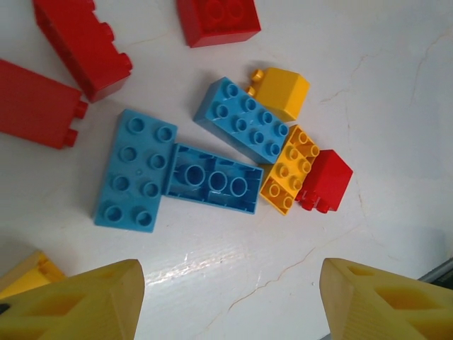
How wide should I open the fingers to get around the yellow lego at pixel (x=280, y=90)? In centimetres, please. Somewhere near 4 centimetres.
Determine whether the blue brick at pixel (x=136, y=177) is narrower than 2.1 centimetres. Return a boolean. false
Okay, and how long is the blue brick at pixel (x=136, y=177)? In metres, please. Approximately 0.06 metres.
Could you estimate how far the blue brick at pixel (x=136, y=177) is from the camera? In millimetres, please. 150 millimetres from the camera.
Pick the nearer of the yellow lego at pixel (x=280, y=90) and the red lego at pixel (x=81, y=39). Pretty sure it's the red lego.
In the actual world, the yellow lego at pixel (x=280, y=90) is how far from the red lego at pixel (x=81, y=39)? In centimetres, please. Straight line: 13 centimetres.
